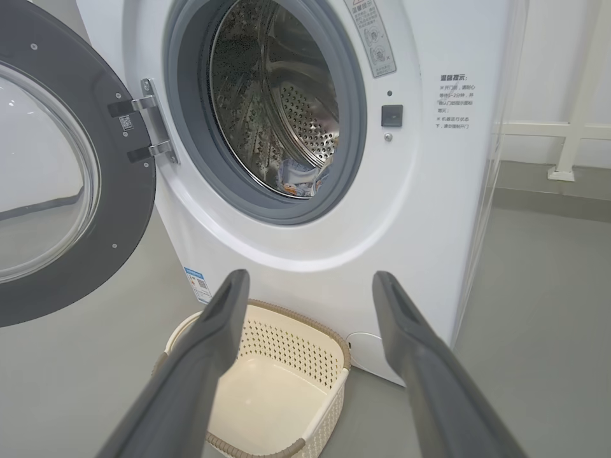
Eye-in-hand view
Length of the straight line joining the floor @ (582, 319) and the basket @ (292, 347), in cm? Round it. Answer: Best guess: 55 cm.
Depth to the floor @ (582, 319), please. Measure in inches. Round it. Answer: I'd say 23 in.
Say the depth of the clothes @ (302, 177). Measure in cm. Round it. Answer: The depth is 61 cm.
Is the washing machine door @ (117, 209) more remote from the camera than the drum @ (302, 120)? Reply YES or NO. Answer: NO
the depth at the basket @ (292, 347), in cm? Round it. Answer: Close to 56 cm.
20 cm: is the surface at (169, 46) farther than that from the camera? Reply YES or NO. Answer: YES
